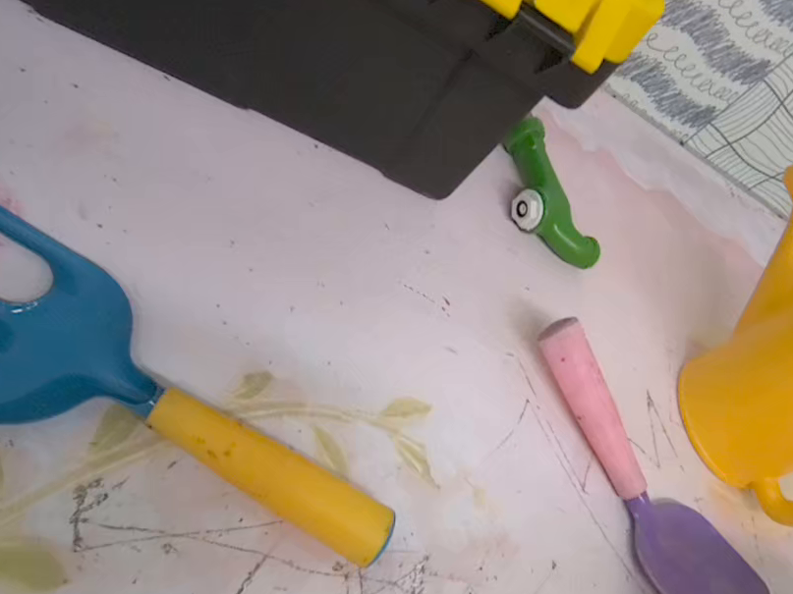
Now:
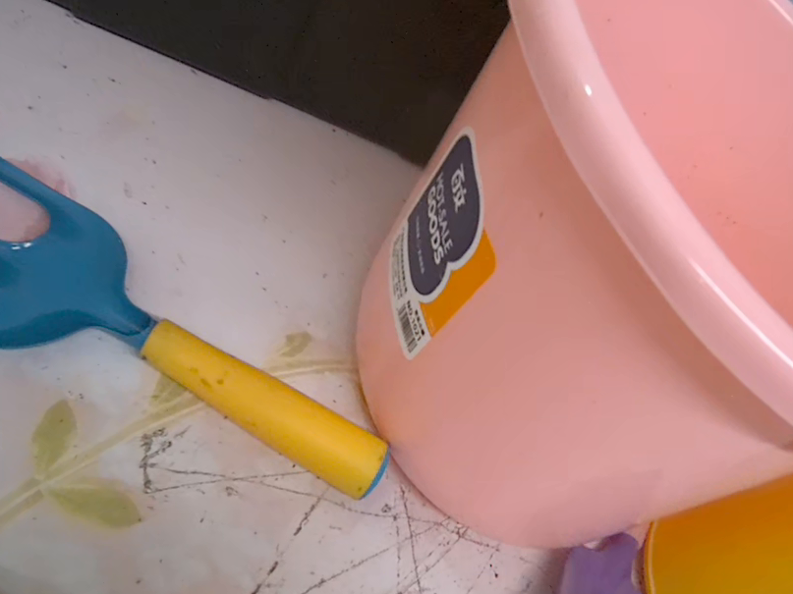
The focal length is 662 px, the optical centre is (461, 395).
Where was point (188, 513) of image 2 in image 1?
[120, 573]
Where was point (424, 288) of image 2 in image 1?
moved
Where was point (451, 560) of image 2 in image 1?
out of view
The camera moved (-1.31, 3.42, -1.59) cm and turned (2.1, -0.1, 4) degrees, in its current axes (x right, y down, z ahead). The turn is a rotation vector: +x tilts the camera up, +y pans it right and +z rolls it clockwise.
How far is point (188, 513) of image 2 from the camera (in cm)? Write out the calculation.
Same point in image 1: (120, 573)
Lens distortion: small, but non-square pixels can throw off triangulation
Estimated depth ≈ 24.5 cm
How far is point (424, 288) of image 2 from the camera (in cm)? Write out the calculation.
Same point in image 1: it moved, so can't triangulate
Estimated depth ≈ 23.0 cm
